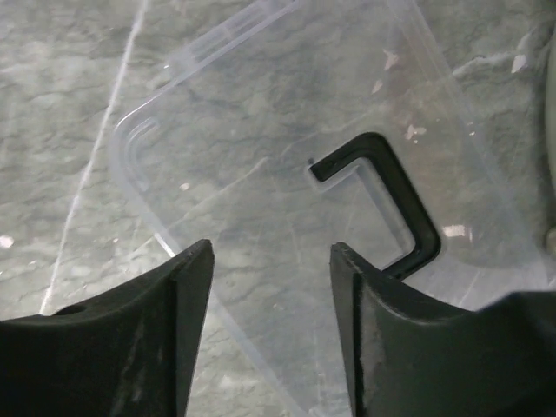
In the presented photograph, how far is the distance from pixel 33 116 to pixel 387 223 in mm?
197

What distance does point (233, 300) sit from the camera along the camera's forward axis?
0.197 meters

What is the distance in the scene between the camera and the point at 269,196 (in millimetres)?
190

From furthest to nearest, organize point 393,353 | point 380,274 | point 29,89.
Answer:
1. point 29,89
2. point 380,274
3. point 393,353

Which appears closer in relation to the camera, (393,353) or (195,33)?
(393,353)

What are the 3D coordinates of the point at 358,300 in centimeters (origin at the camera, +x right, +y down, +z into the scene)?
(2.0, 2.5, 9.2)

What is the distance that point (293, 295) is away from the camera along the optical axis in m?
0.201

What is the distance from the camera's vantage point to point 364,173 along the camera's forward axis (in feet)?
0.639

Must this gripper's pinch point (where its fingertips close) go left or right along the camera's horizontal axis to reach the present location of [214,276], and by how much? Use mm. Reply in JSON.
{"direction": "left", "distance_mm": 37}

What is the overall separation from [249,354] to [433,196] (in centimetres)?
14.4

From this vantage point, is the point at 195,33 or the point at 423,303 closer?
the point at 423,303

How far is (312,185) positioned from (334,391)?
132 millimetres

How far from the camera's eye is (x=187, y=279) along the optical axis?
0.369ft

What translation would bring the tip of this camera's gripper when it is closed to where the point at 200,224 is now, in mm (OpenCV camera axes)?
(-43, -7, 39)

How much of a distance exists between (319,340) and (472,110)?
0.535 ft

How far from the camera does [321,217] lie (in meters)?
0.196

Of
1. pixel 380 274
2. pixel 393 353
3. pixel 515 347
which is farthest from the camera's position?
pixel 380 274

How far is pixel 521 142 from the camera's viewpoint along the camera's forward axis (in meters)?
0.203

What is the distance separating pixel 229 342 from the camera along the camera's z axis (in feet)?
0.661

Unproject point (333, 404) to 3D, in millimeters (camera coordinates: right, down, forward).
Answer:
(31, 127, 216)

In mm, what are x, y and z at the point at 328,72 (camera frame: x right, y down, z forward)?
(24, -72, 183)

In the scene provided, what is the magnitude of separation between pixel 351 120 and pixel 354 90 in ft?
0.052

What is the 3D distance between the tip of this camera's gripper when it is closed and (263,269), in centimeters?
5.2

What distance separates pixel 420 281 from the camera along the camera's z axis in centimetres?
21.0

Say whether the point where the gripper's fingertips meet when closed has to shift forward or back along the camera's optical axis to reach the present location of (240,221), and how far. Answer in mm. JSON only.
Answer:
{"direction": "forward", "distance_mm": 41}

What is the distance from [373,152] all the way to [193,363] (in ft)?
0.404

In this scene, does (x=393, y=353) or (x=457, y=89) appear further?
(x=457, y=89)
